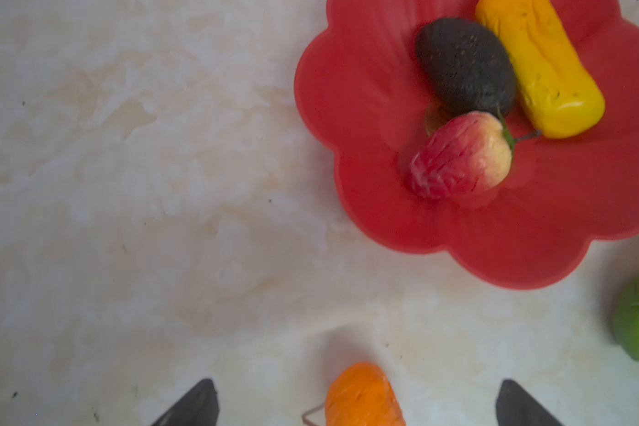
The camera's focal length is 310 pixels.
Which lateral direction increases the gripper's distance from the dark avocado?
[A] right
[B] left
B
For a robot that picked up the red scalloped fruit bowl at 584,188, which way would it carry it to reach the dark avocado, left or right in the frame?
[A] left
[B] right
A
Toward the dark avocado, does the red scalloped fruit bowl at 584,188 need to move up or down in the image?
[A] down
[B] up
B
